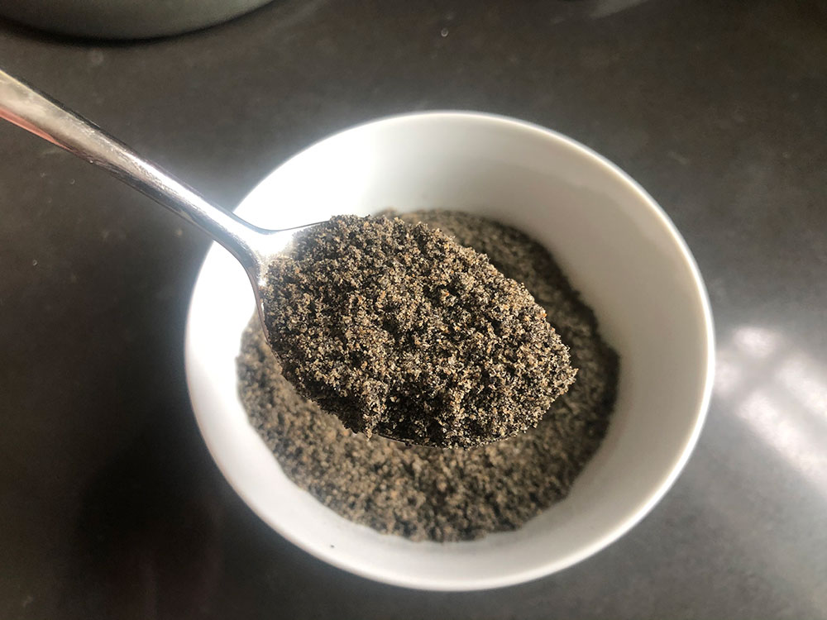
Checking: how far is the white ceramic bowl at [587, 253] from my camera right now? Give it in millimeters. Roughly is fine. The depth at the white ceramic bowl at [587, 253] is 180 mm.
Is the white ceramic bowl at [587, 253] more than 200 mm in width? Answer yes or no. no
